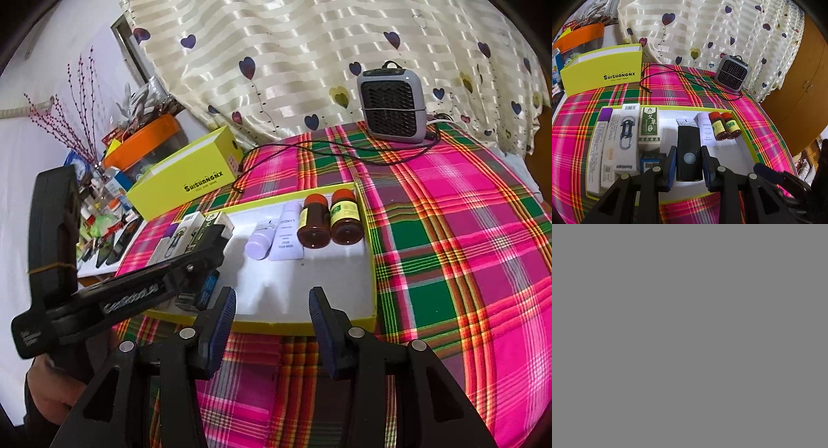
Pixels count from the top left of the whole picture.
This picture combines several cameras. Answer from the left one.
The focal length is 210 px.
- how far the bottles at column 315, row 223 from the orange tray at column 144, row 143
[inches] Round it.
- 23 inches
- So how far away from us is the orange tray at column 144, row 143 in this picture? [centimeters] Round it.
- 50 centimeters
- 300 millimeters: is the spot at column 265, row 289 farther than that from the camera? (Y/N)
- N
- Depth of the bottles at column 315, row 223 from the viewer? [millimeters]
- 197 millimeters
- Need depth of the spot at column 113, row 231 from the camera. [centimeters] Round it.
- 59 centimeters
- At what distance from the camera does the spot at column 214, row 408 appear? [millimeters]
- 133 millimeters
